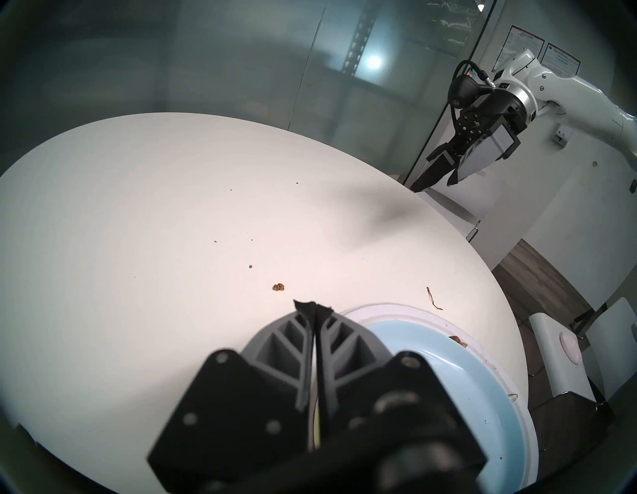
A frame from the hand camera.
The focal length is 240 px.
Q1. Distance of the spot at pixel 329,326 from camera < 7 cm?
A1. nope

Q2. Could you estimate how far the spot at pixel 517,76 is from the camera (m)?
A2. 0.274 m

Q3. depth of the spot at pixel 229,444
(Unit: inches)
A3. 1.8 in

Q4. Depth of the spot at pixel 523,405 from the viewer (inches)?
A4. 8.1 in

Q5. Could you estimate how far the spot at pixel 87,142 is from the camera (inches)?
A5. 13.6 in

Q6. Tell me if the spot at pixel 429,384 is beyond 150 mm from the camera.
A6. nope

